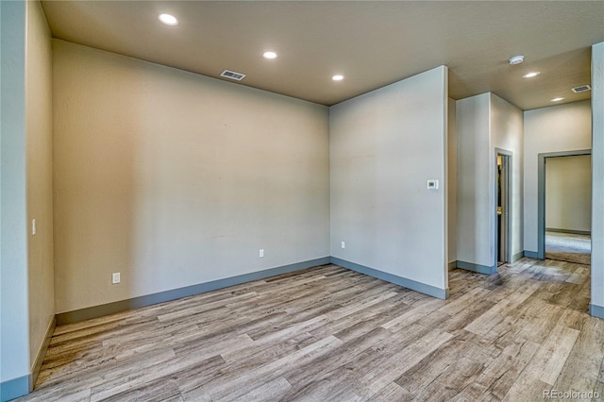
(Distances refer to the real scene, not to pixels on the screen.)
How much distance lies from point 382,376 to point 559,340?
1.97 meters

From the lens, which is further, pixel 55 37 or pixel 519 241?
pixel 519 241

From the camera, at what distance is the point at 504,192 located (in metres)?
5.40

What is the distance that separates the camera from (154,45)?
10.1 feet

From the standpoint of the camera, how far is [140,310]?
11.0 feet

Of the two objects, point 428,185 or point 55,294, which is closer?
point 55,294

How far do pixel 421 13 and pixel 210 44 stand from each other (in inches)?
86.3

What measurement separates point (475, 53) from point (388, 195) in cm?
214

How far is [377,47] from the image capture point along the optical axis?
10.3ft

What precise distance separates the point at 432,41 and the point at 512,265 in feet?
15.1

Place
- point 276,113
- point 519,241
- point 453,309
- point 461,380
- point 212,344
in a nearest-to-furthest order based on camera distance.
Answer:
point 461,380
point 212,344
point 453,309
point 276,113
point 519,241

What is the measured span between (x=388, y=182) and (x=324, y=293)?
2.00m

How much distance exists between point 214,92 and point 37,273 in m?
2.95

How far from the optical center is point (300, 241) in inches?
200

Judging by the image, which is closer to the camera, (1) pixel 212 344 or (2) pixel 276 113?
(1) pixel 212 344

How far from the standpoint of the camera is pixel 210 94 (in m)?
3.97

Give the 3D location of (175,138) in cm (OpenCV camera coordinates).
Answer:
(-170, -84, 366)

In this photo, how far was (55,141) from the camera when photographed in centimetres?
292

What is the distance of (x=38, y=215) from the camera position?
2.33 m

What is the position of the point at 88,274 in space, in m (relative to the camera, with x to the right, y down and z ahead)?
(-2.43, 0.83, 3.11)

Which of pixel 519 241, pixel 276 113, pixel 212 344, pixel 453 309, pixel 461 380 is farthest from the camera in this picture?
pixel 519 241

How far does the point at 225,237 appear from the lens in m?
4.13

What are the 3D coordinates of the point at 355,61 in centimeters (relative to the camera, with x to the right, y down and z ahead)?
(68, -178, 351)
